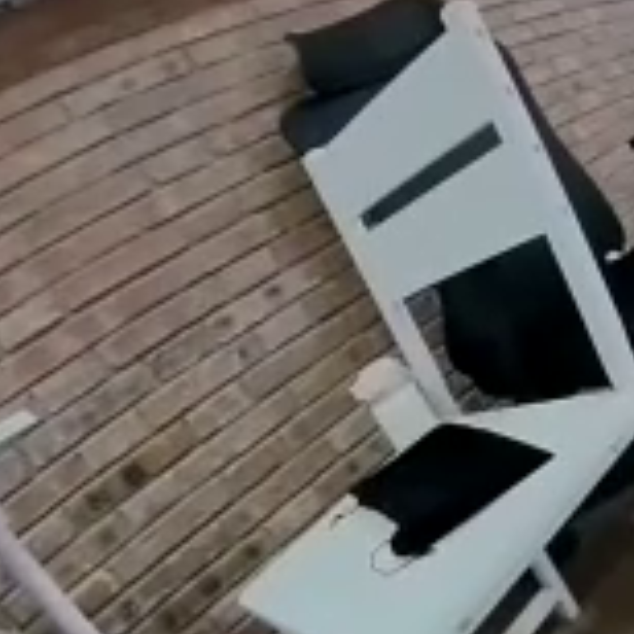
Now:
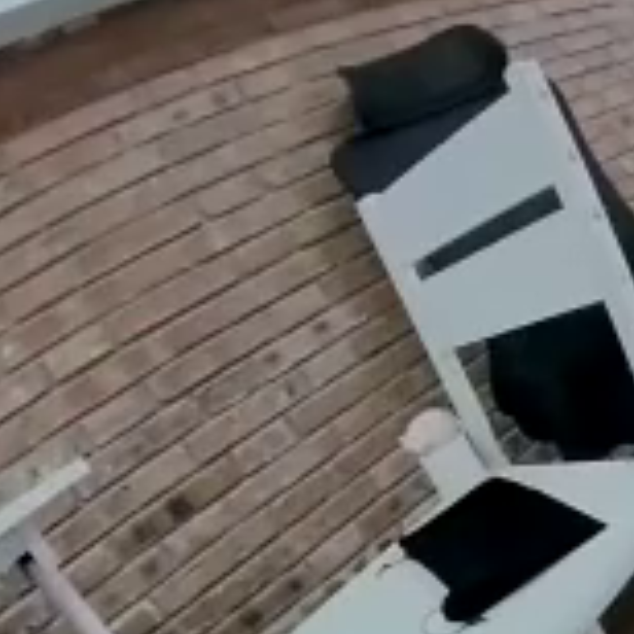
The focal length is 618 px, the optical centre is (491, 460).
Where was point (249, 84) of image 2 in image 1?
[197, 52]
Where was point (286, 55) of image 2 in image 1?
[234, 24]
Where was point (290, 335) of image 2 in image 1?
[242, 299]
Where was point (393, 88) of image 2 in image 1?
[341, 53]
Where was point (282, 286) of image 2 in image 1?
[232, 250]
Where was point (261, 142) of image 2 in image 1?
[210, 109]
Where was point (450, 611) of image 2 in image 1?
[398, 546]
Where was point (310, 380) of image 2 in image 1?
[264, 344]
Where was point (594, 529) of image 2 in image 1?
[541, 459]
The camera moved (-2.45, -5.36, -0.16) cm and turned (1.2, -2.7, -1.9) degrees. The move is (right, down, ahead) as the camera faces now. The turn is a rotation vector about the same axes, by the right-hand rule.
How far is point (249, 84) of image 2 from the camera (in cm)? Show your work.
In image 1: (197, 52)
Lens distortion: too large to triangulate
Depth ≈ 100.5 cm
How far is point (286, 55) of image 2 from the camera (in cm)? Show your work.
In image 1: (234, 24)
Lens distortion: too large to triangulate
Depth ≈ 103.8 cm
